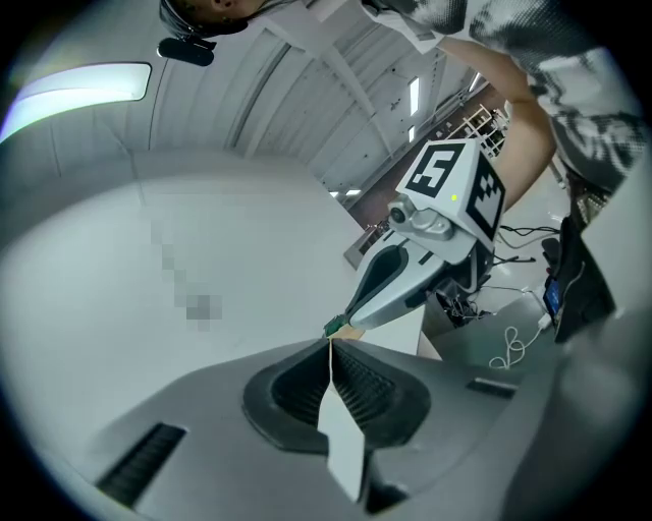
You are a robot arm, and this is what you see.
(1) What's the range from the camera to the surface at (x=408, y=211) in inches? Answer in JSON.
Solution: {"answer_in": 5.1}
(2) What's the range from the camera to the surface at (x=307, y=346) in inches? Answer in JSON.
Solution: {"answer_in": 3.7}
(3) What's the range from the camera to the surface at (x=324, y=306) in inches? Answer in JSON.
Solution: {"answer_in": 37.8}
(4) What's the range from the camera to the surface at (x=222, y=354) in inches? Answer in JSON.
Solution: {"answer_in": 19.1}
(5) What's the range from the camera to the surface at (x=328, y=328) in inches? Answer in JSON.
Solution: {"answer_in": 26.0}
(6) What's the range from the camera to the surface at (x=373, y=127) in inches? Answer in JSON.
Solution: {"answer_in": 101.6}
(7) In three-dimensional space, how far apart are the surface at (x=373, y=127) and the surface at (x=324, y=306) in inches? Answer in JSON.
Solution: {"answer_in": 144.3}
